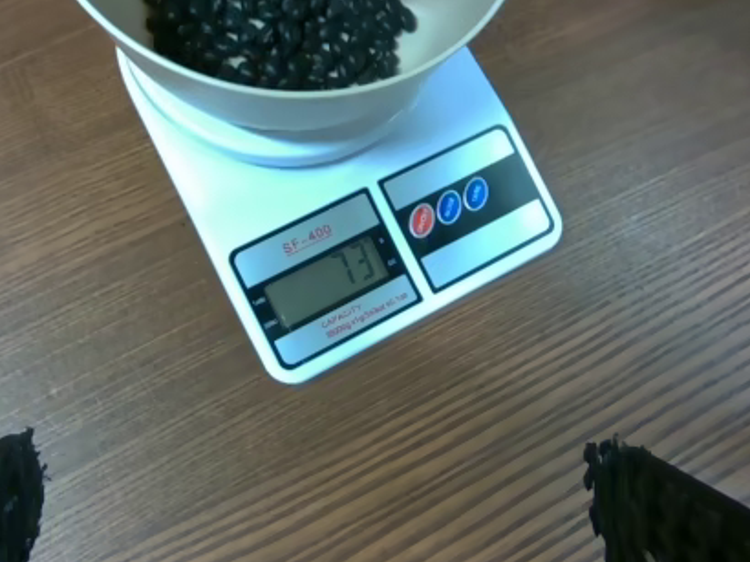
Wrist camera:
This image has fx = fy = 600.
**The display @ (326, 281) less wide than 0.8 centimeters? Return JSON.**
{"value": false}

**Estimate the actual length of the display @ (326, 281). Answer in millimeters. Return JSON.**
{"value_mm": 50}

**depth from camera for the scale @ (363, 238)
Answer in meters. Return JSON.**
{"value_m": 0.257}

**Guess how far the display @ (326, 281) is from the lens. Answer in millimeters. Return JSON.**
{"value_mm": 252}

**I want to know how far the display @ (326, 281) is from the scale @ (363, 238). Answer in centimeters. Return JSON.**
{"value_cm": 2.4}

